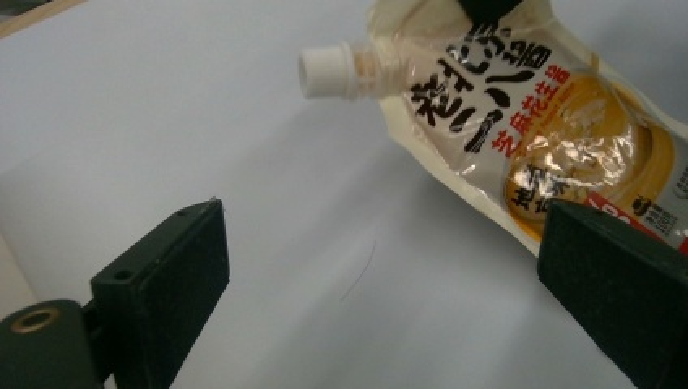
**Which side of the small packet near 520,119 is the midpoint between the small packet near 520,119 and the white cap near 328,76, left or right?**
Left

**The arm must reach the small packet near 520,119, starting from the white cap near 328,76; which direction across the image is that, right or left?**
Right

